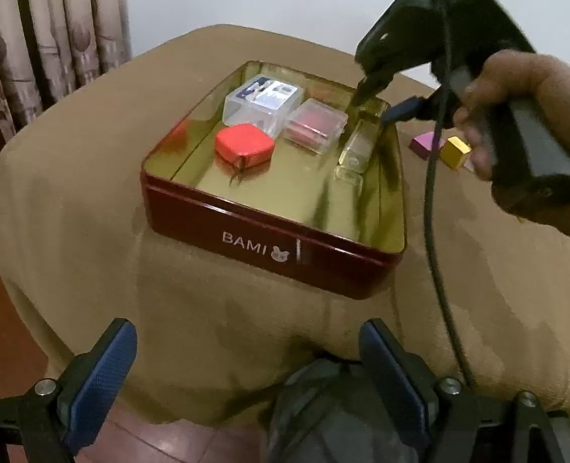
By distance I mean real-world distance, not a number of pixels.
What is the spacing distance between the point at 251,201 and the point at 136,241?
0.10 meters

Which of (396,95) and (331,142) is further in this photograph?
(396,95)

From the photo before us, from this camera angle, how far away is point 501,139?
0.421 feet

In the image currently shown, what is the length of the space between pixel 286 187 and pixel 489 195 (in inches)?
11.22

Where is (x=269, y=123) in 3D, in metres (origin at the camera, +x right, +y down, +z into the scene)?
(-0.013, -0.103, 0.284)

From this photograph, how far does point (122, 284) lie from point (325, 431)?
0.641 feet

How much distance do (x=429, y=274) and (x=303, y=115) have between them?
19.7cm

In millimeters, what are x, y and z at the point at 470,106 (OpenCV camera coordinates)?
(101, -66, 135)

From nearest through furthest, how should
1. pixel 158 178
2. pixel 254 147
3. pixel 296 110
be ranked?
1. pixel 158 178
2. pixel 254 147
3. pixel 296 110

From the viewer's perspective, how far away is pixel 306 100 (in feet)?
1.12

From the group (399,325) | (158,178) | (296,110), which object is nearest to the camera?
(158,178)

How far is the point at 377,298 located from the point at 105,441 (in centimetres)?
69.5

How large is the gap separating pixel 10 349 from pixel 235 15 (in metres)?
1.04

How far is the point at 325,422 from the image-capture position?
19.9 cm

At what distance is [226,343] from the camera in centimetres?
22.8

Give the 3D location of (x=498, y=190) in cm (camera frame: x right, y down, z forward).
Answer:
(11.9, -2.3, 14.1)

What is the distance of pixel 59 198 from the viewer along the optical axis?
219 millimetres

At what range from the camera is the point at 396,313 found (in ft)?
0.70

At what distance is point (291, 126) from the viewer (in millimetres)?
299

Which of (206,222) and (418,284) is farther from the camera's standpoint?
(418,284)

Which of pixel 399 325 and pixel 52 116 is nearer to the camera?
pixel 399 325

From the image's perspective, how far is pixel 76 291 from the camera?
0.24 m

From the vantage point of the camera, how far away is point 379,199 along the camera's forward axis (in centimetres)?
27.1
